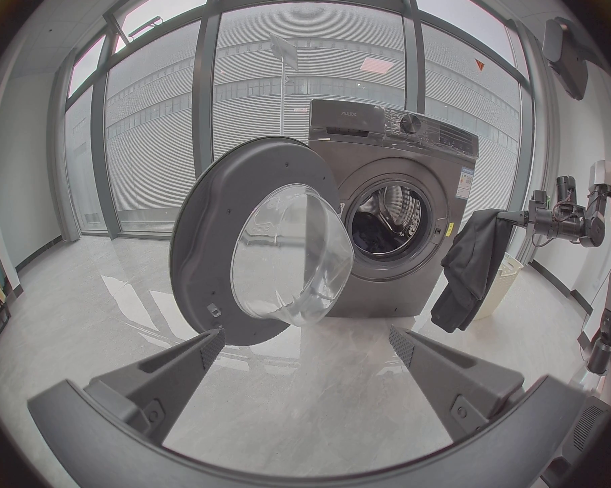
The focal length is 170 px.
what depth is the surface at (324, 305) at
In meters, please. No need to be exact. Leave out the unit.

0.39

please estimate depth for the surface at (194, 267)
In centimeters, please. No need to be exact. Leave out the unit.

20

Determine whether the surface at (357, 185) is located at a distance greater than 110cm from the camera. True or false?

False

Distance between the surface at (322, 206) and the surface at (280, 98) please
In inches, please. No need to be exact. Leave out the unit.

44

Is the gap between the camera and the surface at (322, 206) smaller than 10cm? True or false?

False

